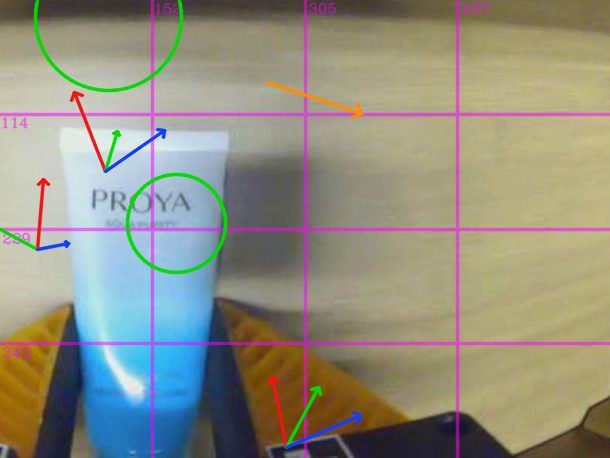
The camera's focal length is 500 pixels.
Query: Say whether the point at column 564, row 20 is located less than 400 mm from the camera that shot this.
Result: yes
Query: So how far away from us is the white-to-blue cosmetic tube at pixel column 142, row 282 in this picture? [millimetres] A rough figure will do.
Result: 109 mm
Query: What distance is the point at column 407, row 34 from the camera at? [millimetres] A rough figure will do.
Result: 150 mm
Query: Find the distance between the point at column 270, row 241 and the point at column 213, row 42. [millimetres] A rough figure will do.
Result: 69 mm
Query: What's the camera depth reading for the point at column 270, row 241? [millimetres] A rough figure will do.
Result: 147 mm
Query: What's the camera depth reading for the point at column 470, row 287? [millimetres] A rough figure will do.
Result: 172 mm
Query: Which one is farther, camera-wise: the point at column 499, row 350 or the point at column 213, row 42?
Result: the point at column 499, row 350
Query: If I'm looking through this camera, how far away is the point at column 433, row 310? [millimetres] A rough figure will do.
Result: 169 mm
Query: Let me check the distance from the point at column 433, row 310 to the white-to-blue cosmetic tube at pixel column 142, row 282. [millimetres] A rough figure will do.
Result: 104 mm
